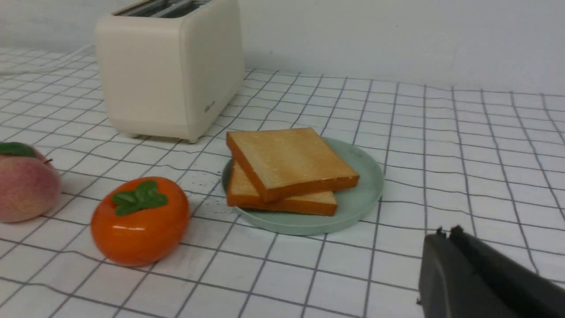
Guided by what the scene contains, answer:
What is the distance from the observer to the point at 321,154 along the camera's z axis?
1.488ft

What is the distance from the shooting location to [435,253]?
0.318ft

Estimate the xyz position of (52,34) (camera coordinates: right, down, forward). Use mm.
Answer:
(-566, -313, 953)

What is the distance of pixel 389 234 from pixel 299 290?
0.12 meters

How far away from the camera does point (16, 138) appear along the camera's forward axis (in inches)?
22.58

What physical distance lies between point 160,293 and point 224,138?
0.27 meters

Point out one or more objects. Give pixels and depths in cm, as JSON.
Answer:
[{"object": "plate", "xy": [362, 194], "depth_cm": 45.3}, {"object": "toasted bread", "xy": [289, 161], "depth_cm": 43.4}]

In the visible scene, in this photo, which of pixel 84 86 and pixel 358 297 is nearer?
pixel 358 297

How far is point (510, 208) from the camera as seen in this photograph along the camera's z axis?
436 mm

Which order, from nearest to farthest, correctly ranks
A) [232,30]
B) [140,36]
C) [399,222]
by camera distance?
[399,222] → [140,36] → [232,30]

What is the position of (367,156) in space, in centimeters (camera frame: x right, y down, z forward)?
(9.5, -1.2, 49.8)

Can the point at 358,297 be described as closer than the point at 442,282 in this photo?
No

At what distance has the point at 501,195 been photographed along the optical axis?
17.93 inches

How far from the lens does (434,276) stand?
0.297ft

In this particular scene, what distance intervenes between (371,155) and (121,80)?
0.33 metres

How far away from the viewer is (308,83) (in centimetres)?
75.4

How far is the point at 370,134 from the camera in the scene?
0.58 metres

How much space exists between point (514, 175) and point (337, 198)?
0.737 ft
